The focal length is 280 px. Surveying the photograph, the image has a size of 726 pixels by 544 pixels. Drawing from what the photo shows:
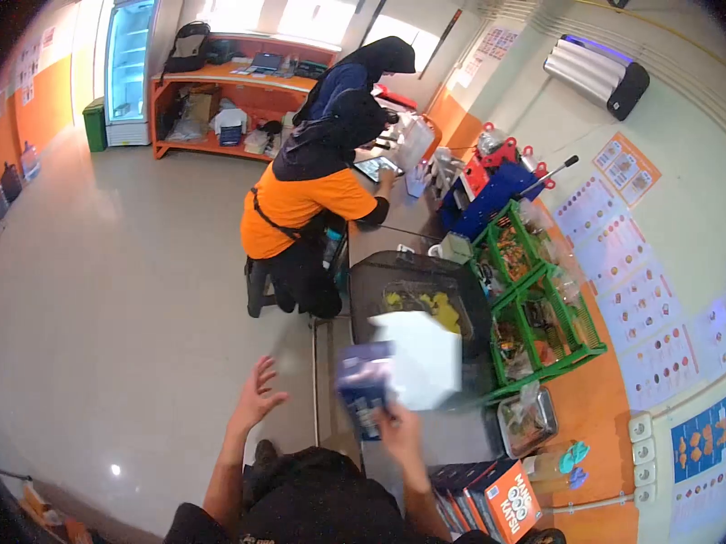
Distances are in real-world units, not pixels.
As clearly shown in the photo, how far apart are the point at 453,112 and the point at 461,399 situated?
1.82m

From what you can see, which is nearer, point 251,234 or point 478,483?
point 478,483

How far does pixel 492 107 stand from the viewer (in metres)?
1.38

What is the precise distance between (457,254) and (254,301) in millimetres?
1070

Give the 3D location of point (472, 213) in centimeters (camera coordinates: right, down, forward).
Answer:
(43.1, -23.8, 102.9)

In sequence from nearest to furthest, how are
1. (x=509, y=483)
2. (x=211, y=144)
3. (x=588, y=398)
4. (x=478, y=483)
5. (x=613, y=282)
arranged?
(x=509, y=483) < (x=478, y=483) < (x=613, y=282) < (x=588, y=398) < (x=211, y=144)

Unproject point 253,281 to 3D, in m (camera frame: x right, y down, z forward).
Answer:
(-0.570, 0.047, 1.366)

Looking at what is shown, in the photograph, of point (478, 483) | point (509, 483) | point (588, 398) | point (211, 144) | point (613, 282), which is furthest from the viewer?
point (211, 144)

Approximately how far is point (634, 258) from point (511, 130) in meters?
0.98

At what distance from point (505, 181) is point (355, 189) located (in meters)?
0.58

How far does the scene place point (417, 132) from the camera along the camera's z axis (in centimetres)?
131.9

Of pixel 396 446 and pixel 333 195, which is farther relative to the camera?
pixel 333 195

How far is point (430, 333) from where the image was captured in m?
0.50

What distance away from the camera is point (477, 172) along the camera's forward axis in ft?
3.26

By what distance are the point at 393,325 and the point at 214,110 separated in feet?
8.83

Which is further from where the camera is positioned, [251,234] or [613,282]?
[251,234]

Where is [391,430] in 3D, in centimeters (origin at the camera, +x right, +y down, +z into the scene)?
(4.5, 26.1, 40.3)

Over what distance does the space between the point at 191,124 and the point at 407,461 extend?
2797mm

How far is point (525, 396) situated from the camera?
2.277 ft

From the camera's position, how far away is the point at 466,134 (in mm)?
1549

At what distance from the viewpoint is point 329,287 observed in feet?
5.12

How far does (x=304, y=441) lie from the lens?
1.14 meters

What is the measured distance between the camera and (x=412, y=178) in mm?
1268
